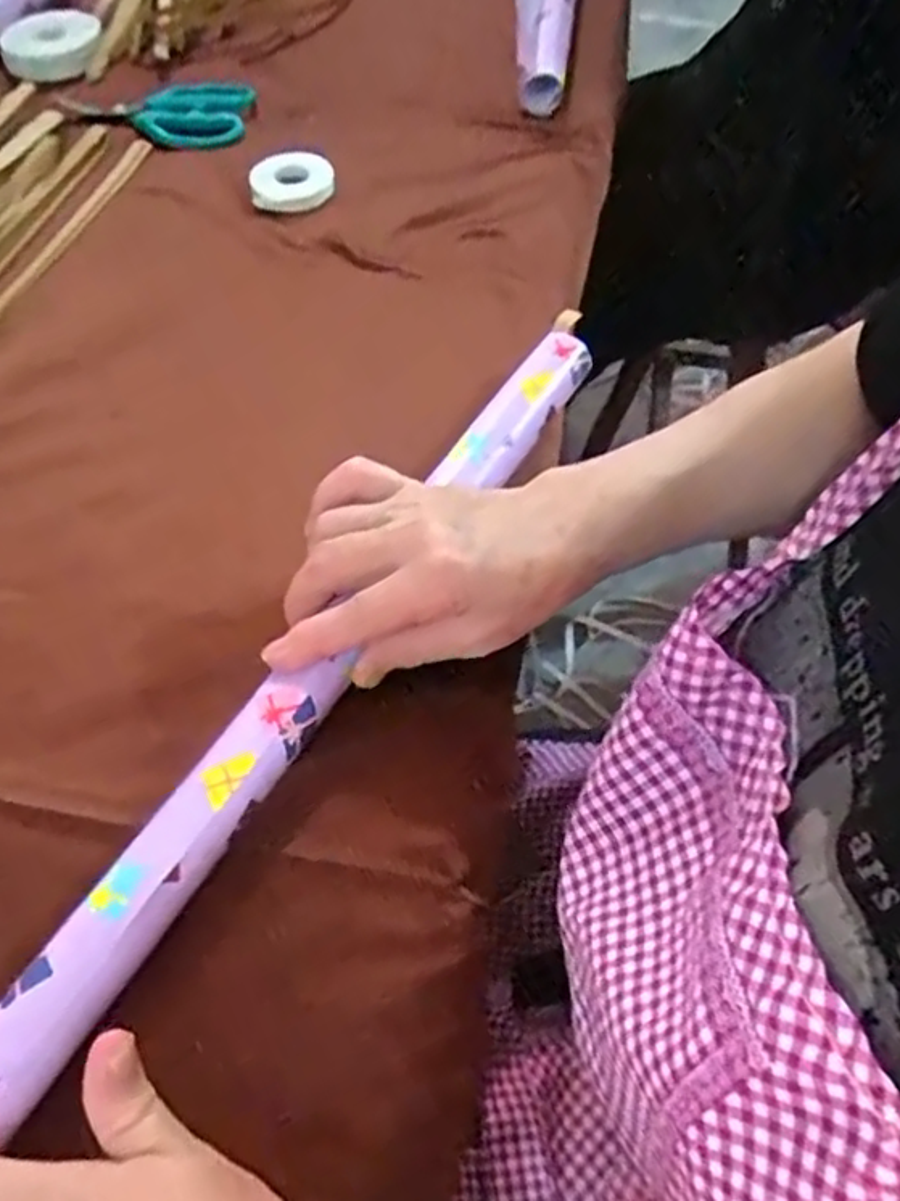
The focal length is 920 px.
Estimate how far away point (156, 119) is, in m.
0.682
